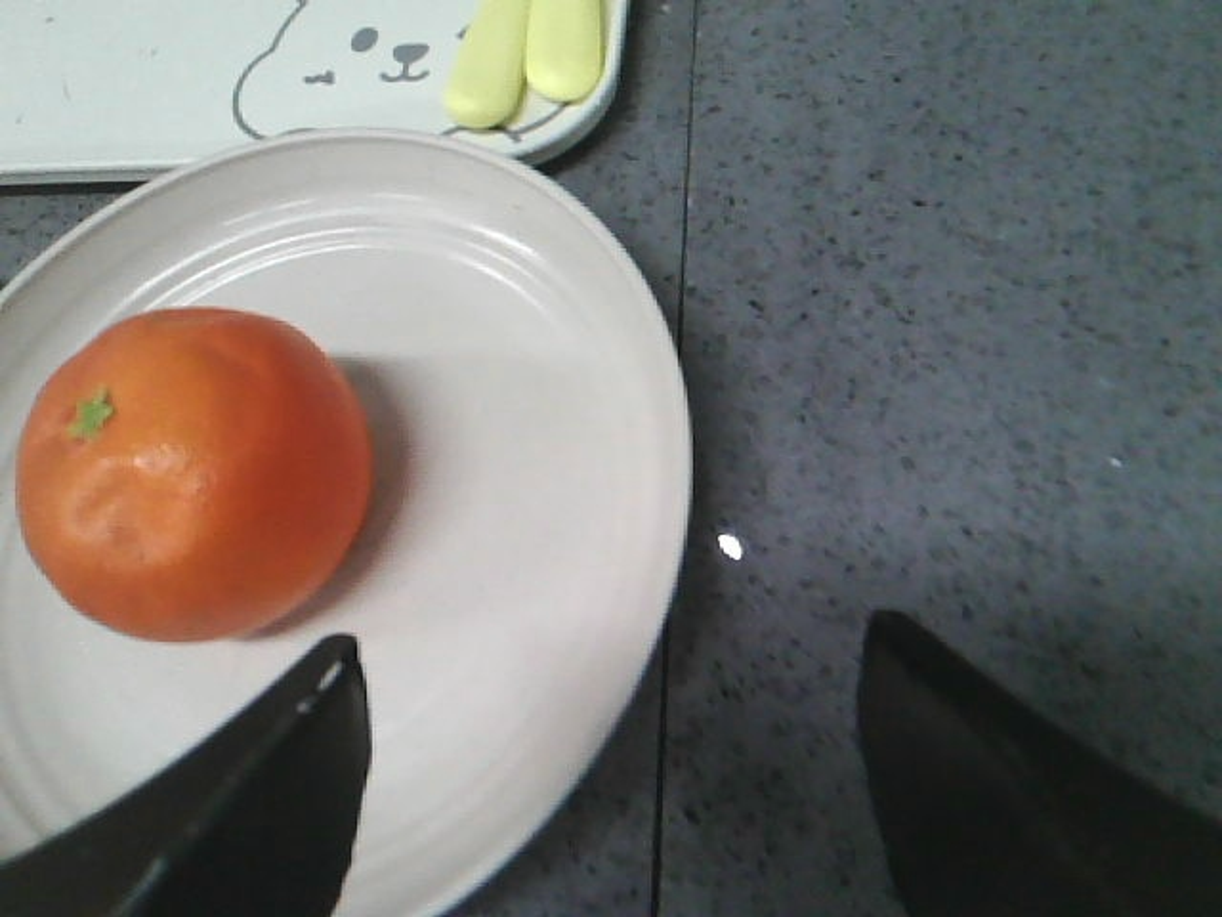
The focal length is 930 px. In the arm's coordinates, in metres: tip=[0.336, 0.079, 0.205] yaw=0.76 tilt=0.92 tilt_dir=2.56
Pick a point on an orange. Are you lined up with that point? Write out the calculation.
Orange: at (197, 457)
Going straight down, the gripper lands at: (741, 794)
Error right in the image ≈ -0.085 m
Error up in the image ≈ 0.057 m
Image right, in the arm's axes = (cos(yaw), sin(yaw)) = (cos(0.76), sin(0.76)) = (0.725, 0.689)
Image up, in the arm's axes = (-sin(yaw), cos(yaw)) = (-0.689, 0.725)
Move = error right · image right + error up · image up = -0.085 · (0.725, 0.689) + 0.057 · (-0.689, 0.725) = (-0.101, -0.017) m
Target = tip + move = (0.336, 0.079) + (-0.101, -0.017) = (0.235, 0.062) m
Length of the move = √((-0.101)² + (-0.017)²) = 0.102 m
Lined up (within 0.02 m)? 0.102 ≥ 0.02, so no
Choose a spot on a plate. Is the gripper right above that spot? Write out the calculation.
Plate: at (499, 335)
Going straight down, the gripper lands at: (741, 794)
Error right in the image ≈ -0.050 m
Error up in the image ≈ 0.113 m
Image right, in the arm's axes = (cos(yaw), sin(yaw)) = (cos(0.76), sin(0.76)) = (0.725, 0.689)
Image up, in the arm's axes = (-sin(yaw), cos(yaw)) = (-0.689, 0.725)
Move = error right · image right + error up · image up = -0.050 · (0.725, 0.689) + 0.113 · (-0.689, 0.725) = (-0.114, 0.047) m
Target = tip + move = (0.336, 0.079) + (-0.114, 0.047) = (0.222, 0.126) m
Length of the move = √((-0.114)² + 0.047²) = 0.123 m
Lined up (within 0.02 m)? 0.123 ≥ 0.02, so no
